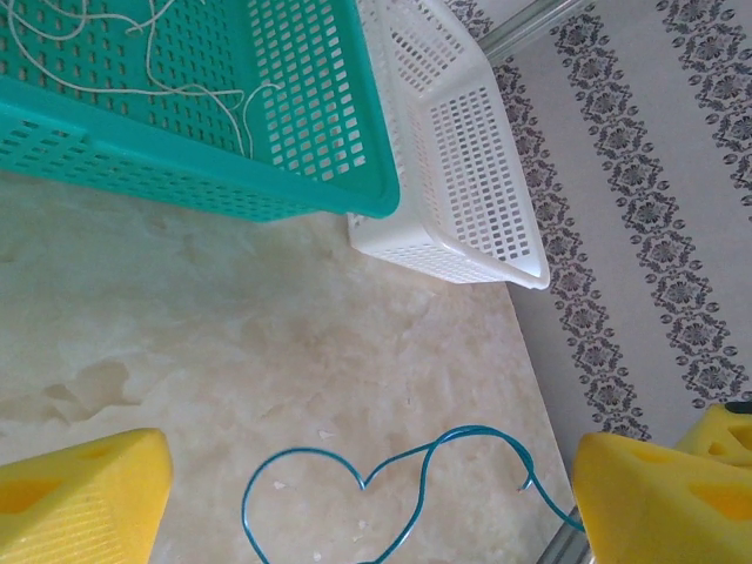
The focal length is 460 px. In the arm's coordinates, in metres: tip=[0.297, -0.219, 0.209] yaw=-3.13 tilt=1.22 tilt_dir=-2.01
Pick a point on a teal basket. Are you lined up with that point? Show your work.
Teal basket: pixel (155, 147)
Spot straight below the gripper: (34, 512)
Error right in the image ≈ -0.035 m, ignoring height (the point only appears right of the landing spot because of the viewpoint)
Error up in the image ≈ 0.122 m
Image right, in the arm's axes = (cos(yaw), sin(yaw)) = (cos(-3.13), sin(-3.13)) = (-1.000, -0.012)
Image up, in the arm's axes = (-sin(yaw), cos(yaw)) = (0.012, -1.000)
Move = error right × image right + error up × image up = -0.035 × (-1.000, -0.012) + 0.122 × (0.012, -1.000) = (0.036, -0.122) m
New position = tip + move = (0.297, -0.219) + (0.036, -0.122) = (0.333, -0.341) m
Distance to move = √(0.036² + (-0.122)²) = 0.127 m
Lined up (within 0.02 m)? 0.127 ≥ 0.02, so no
